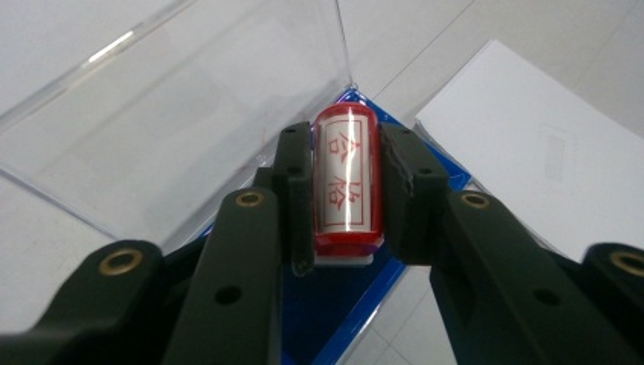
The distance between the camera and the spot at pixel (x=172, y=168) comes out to 7.0 inches.
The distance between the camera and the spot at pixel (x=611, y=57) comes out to 9.1 inches.
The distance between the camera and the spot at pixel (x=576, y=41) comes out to 9.2 inches.
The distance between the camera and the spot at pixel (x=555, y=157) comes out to 7.7 inches.
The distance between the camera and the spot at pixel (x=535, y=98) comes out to 8.3 inches.
